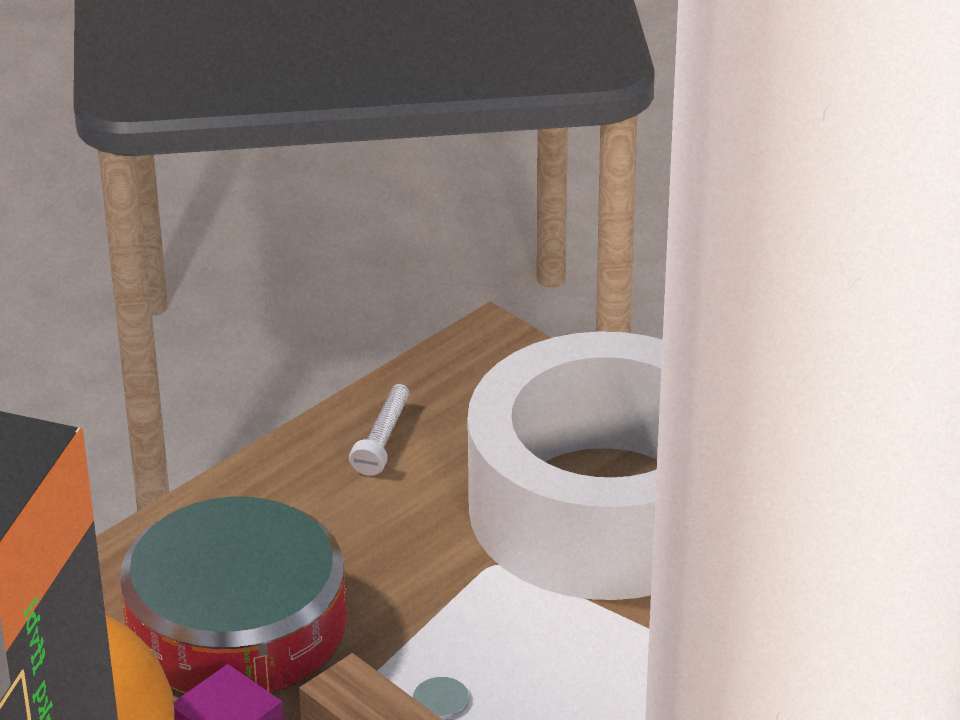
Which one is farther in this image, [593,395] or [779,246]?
[593,395]

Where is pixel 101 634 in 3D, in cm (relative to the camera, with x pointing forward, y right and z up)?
(78.0, -10.4, -7.6)

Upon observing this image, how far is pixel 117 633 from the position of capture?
0.996 m

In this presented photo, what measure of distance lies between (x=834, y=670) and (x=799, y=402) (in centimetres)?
6.7

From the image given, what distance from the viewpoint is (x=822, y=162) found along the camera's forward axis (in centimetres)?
53.2

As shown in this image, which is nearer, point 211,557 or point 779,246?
point 779,246

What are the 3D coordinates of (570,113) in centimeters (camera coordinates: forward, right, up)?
(212.5, 6.8, 18.5)

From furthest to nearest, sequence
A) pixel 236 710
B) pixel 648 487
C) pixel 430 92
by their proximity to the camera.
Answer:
1. pixel 430 92
2. pixel 648 487
3. pixel 236 710

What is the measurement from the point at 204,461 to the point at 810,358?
1.975m

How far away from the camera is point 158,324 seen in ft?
8.738

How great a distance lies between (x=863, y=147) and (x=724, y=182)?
0.031 metres

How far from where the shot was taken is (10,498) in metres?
0.717

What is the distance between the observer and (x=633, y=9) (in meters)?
2.222

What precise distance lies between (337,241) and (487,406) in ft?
5.415

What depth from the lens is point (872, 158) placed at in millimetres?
529

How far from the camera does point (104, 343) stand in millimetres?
2641

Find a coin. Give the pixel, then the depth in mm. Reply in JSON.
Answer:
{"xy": [443, 696], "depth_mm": 1065}

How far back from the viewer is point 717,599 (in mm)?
596

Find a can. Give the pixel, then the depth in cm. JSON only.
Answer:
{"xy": [236, 592], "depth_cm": 106.3}
